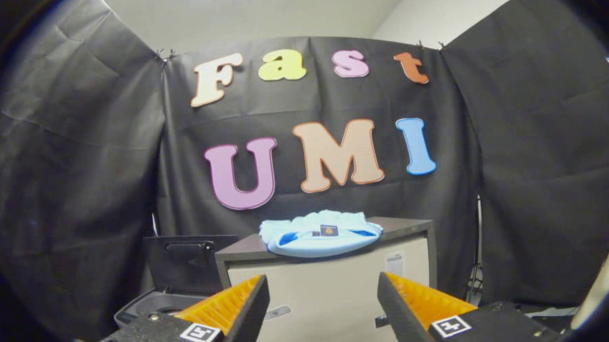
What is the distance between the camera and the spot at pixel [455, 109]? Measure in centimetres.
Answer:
Roughly 100.5 cm.
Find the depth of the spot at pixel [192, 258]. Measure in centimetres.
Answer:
Roughly 57.5 cm.
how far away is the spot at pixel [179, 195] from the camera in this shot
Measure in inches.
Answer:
Roughly 33.2 in.
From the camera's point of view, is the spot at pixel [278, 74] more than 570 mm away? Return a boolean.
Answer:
True
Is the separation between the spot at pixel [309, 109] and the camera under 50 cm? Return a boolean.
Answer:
False
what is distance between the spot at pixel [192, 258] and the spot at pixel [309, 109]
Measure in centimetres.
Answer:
Roughly 79.3 cm.
